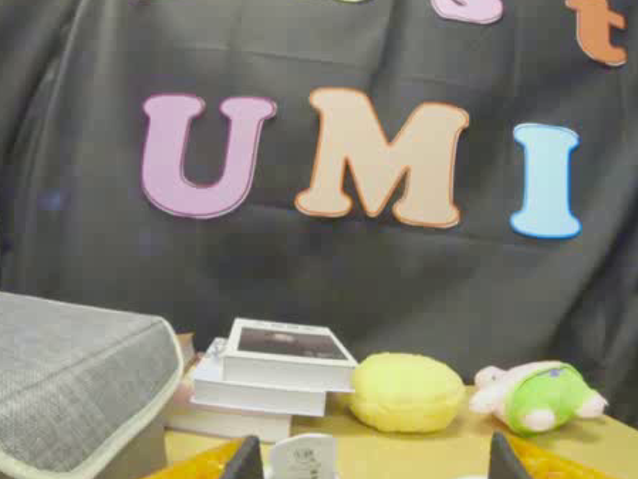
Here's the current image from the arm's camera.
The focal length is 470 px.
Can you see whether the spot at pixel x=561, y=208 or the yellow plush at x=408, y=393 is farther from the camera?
The spot at pixel x=561, y=208

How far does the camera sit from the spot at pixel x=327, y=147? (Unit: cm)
102 centimetres

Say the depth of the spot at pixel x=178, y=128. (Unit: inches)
40 inches

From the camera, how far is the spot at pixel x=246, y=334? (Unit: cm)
66 centimetres

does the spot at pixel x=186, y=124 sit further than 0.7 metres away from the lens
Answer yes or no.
Yes

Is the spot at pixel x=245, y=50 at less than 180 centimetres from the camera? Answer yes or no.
Yes

